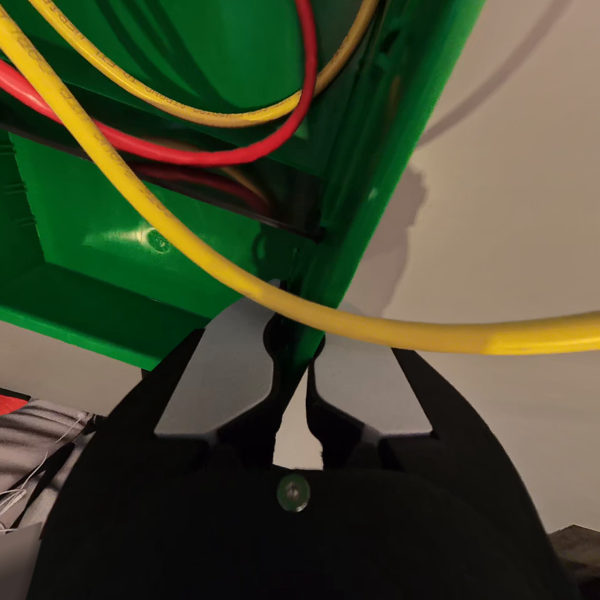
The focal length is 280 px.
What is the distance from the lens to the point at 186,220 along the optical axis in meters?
0.17

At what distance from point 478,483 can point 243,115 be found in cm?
14.8

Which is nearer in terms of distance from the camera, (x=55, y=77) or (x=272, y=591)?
(x=272, y=591)

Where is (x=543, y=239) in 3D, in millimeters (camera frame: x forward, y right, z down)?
(149, 129, -32)

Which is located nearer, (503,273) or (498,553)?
(498,553)

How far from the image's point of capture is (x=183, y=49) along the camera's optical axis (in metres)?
0.12

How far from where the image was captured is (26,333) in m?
0.28

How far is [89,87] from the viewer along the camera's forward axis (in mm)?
135

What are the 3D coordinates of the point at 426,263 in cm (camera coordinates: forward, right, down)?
(16.7, 7.6, -2.2)

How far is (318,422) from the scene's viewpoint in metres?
0.07

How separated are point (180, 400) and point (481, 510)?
0.07 m

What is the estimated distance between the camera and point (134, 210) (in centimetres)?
17.8

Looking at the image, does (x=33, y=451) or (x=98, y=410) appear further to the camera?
(x=33, y=451)

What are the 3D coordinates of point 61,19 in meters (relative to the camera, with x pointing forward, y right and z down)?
(0.099, -0.085, -0.101)

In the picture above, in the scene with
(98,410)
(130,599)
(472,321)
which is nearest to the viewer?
(130,599)

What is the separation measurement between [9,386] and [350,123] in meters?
0.49

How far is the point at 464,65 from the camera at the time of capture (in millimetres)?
116

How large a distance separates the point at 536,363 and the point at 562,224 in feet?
0.34

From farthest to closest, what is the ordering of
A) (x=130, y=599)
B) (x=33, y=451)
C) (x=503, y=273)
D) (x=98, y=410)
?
(x=33, y=451), (x=98, y=410), (x=503, y=273), (x=130, y=599)

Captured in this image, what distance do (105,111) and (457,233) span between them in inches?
7.02

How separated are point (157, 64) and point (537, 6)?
15.6 cm

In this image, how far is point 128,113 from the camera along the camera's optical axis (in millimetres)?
122

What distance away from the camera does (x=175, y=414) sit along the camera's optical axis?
2.67 inches
